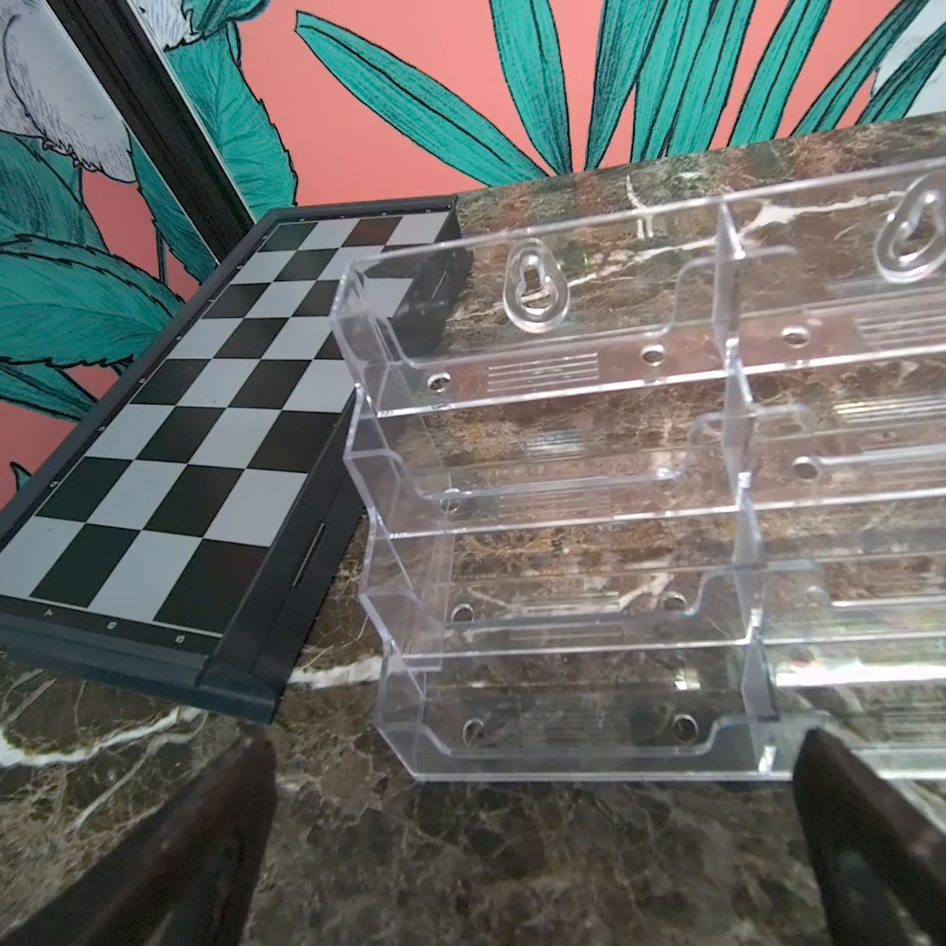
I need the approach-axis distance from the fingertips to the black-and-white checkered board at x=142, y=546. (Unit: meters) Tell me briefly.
Close to 0.086 m.
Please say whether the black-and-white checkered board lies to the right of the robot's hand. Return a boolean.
false
